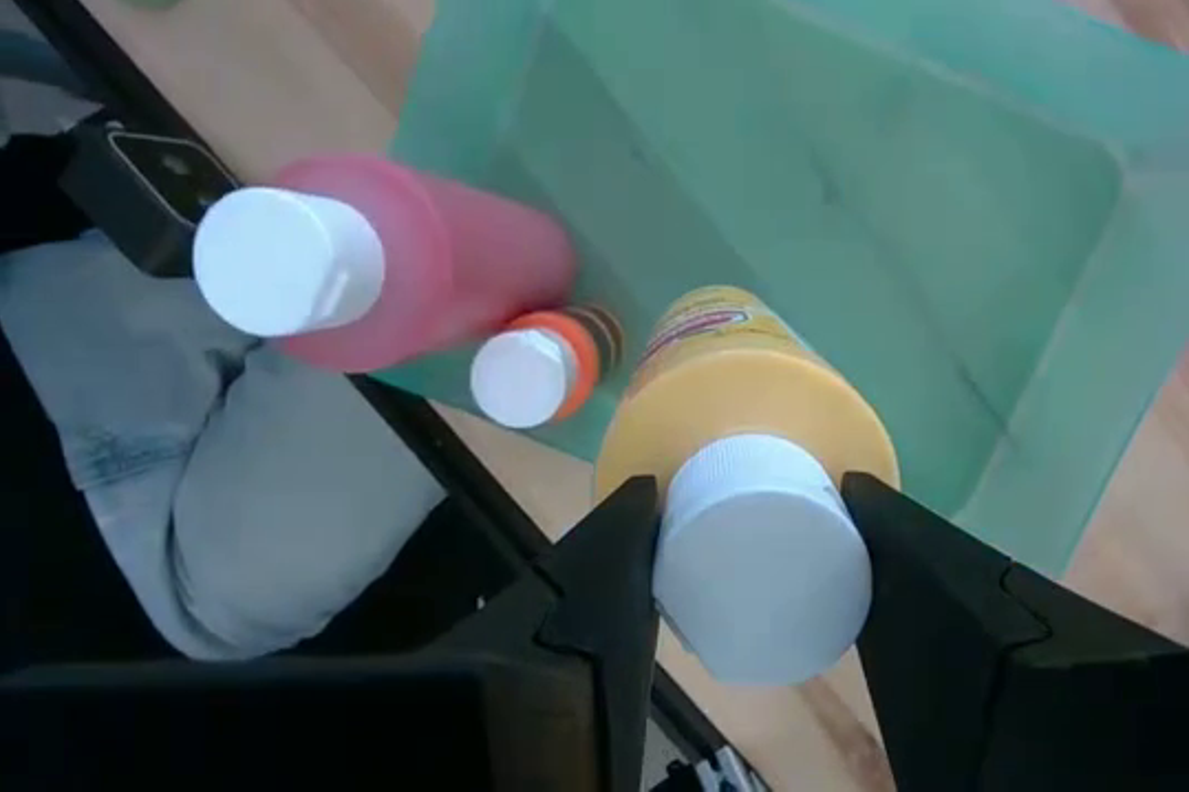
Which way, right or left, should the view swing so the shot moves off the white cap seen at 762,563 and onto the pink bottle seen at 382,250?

left

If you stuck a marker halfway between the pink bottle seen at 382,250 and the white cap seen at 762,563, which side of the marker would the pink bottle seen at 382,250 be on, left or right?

left

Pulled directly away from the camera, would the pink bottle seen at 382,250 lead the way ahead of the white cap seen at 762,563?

yes

